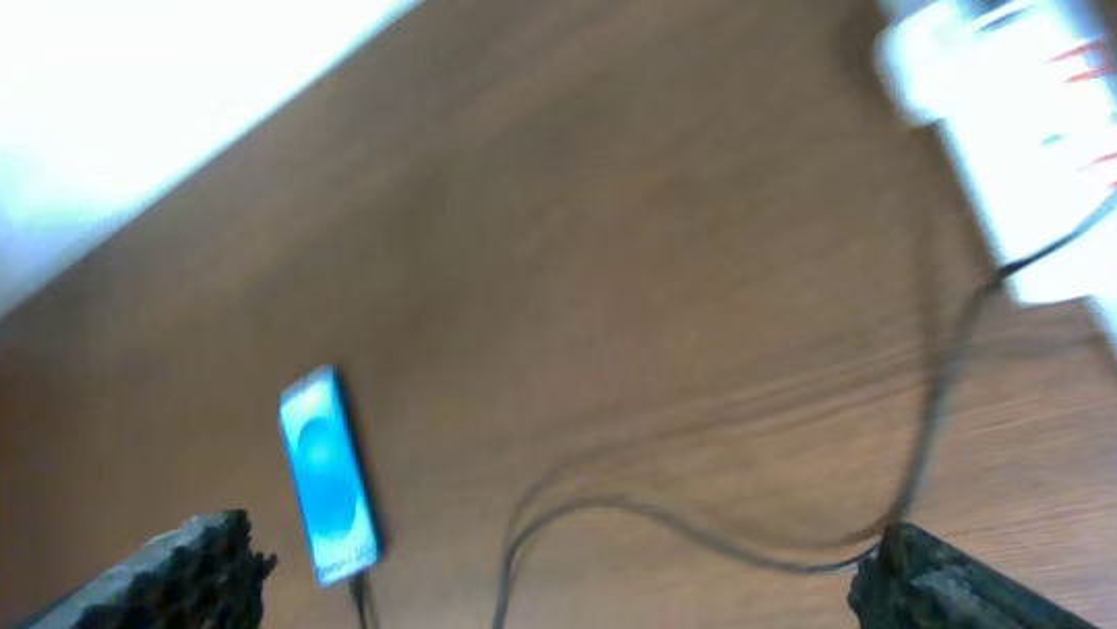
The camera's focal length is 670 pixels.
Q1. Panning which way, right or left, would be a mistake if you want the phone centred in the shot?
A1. right

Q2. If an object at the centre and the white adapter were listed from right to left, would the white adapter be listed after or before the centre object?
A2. before

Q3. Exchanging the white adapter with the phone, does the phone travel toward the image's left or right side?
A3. right

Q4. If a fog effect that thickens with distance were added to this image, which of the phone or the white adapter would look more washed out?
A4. the phone

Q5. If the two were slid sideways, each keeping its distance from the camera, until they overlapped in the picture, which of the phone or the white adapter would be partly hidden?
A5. the phone

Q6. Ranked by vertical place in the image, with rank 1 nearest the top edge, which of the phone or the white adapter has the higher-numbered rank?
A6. the phone

